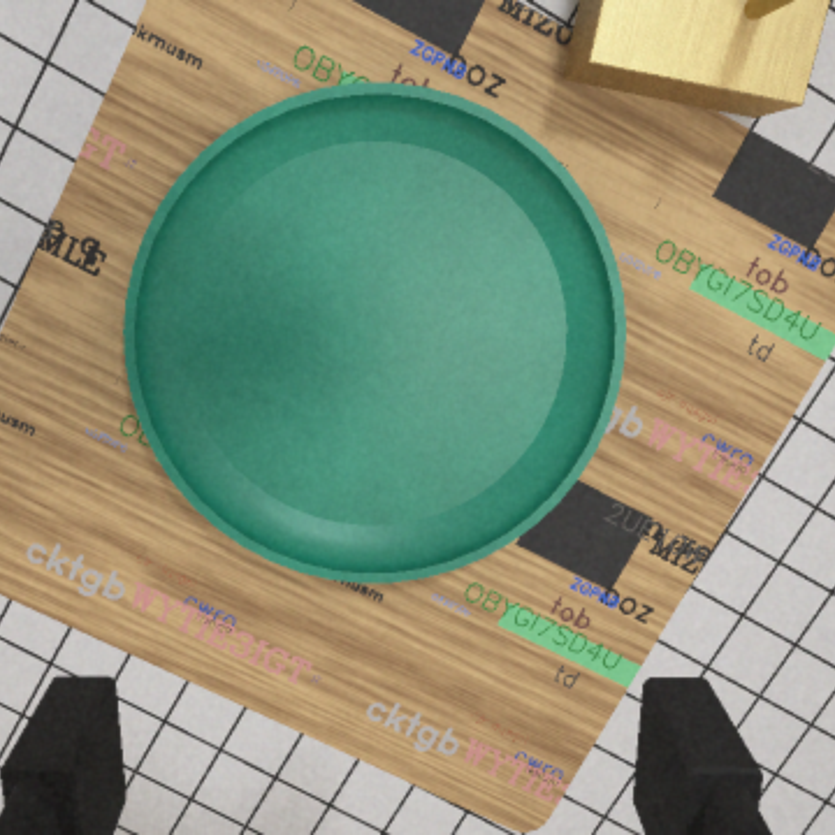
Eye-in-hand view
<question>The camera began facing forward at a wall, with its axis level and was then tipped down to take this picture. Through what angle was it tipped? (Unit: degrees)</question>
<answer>78</answer>
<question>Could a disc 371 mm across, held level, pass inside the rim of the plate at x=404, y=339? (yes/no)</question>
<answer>no</answer>
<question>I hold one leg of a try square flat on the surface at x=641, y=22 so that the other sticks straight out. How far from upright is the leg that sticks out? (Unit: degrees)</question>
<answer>0</answer>
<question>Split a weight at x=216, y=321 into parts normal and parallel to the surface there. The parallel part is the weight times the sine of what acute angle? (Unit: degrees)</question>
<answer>0</answer>
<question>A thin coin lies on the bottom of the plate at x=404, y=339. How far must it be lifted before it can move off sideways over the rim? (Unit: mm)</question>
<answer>15</answer>
